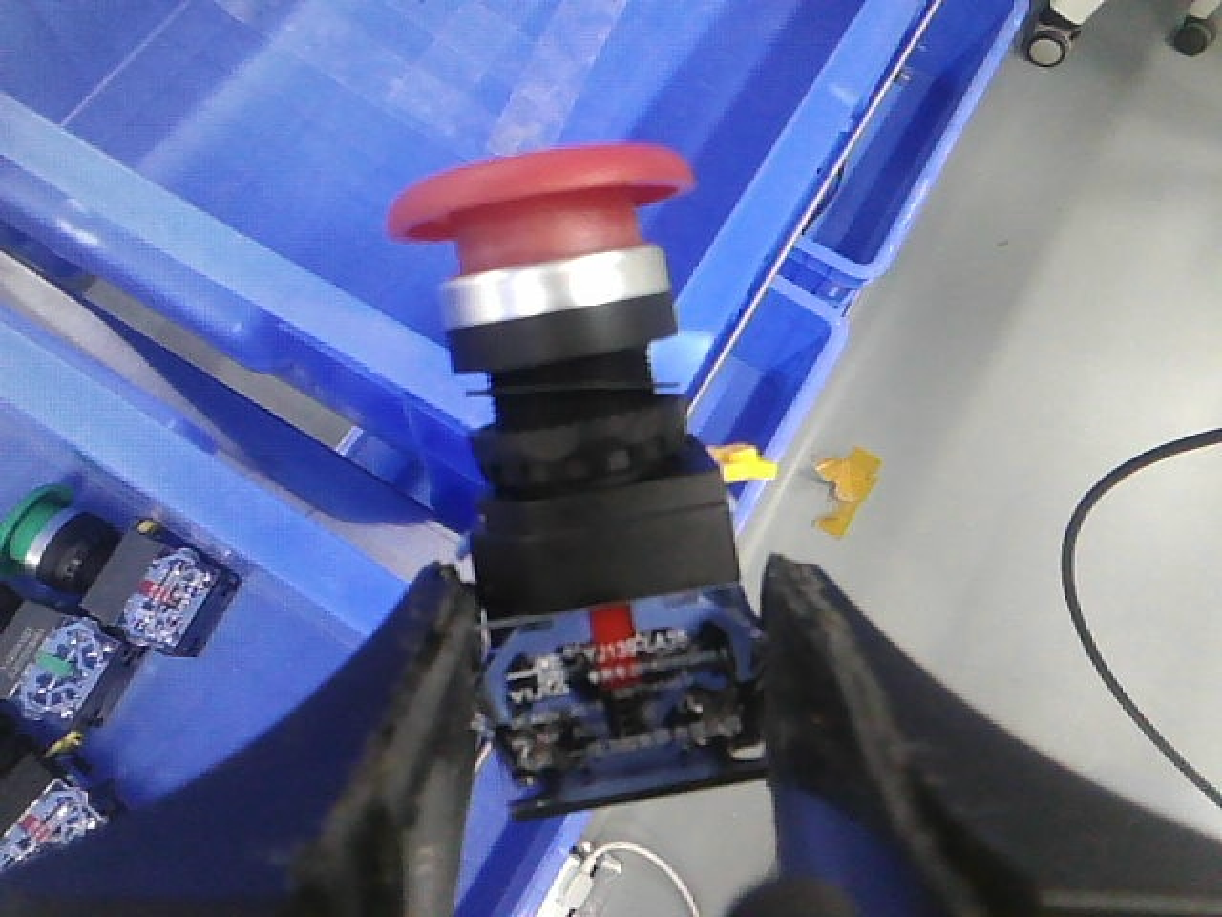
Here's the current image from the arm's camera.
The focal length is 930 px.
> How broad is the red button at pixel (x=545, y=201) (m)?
0.013 meters
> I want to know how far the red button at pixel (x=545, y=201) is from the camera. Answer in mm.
115 millimeters
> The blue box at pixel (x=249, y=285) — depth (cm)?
24.7 centimeters
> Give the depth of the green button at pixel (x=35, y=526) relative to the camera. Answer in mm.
343 millimeters
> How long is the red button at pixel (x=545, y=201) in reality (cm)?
4.0 centimeters
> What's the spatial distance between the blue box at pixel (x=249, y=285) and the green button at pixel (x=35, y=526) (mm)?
167 millimeters
